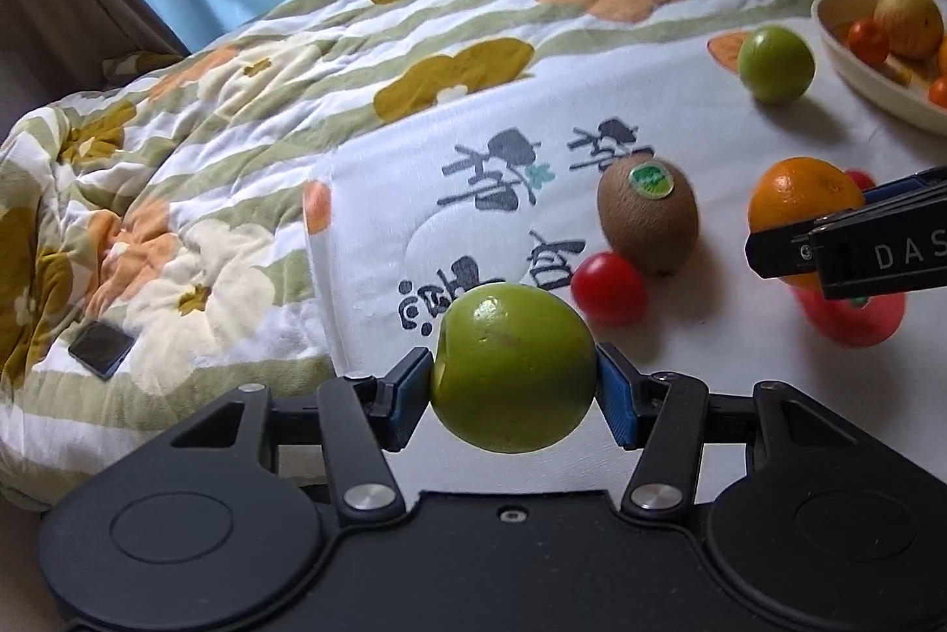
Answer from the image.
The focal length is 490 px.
Q1. If a person has spotted the green apple, is looking leftward in the picture the right advice for finding the large orange at x=793, y=199?
(1) yes (2) no
A1. 2

Q2. Which way, right or left in the camera's view, would the green apple move if kicked on the side turned away from the large orange at x=793, y=199?
(1) right (2) left
A2. 1

Q3. Someone sees this photo reflected in a mirror. Which half, right or left, should they look at to find the part of the white printed cloth at x=653, y=108?
(1) left (2) right
A3. 1

